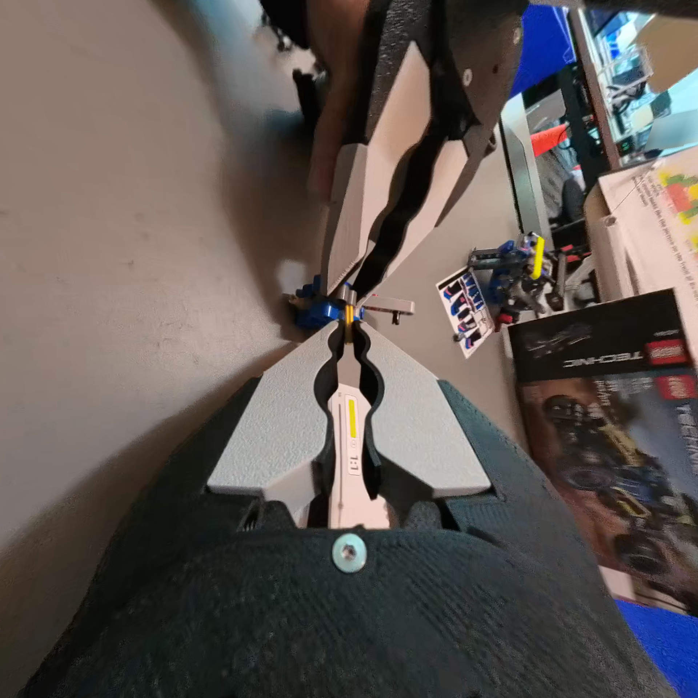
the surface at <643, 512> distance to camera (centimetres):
27
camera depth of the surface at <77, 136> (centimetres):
12
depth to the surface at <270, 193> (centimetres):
18
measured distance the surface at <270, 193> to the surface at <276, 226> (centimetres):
2
